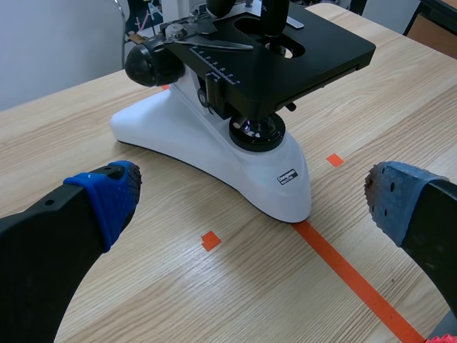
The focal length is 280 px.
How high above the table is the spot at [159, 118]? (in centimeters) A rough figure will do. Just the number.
6

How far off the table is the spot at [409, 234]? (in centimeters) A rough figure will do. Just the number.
22

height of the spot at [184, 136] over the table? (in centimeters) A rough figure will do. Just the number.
5

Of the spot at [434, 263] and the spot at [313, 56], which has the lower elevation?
spot at [313, 56]

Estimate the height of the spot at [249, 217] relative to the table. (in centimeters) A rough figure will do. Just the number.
0

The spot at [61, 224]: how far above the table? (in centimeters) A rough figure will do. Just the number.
23

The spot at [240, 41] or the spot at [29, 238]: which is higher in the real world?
spot at [29, 238]

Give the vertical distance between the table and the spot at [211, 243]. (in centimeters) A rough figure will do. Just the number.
0

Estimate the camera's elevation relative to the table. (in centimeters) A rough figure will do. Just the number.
30

